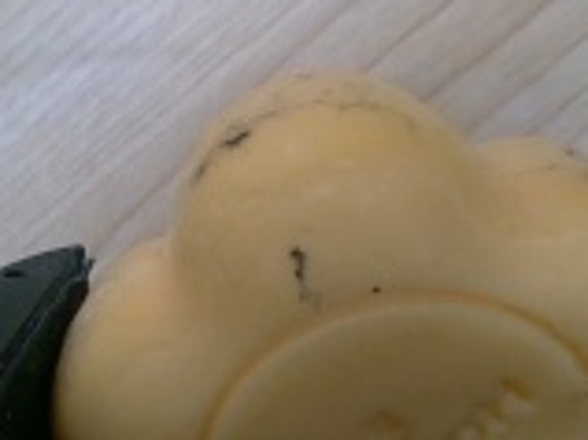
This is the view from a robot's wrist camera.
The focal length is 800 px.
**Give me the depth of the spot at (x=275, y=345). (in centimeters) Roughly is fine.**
6 centimeters

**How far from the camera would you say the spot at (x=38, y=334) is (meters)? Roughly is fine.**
0.08 meters

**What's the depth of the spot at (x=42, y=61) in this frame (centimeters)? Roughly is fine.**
12 centimeters

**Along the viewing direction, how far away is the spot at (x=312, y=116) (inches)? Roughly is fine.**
3 inches

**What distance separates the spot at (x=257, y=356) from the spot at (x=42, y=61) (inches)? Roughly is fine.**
3 inches

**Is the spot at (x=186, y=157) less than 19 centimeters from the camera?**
yes

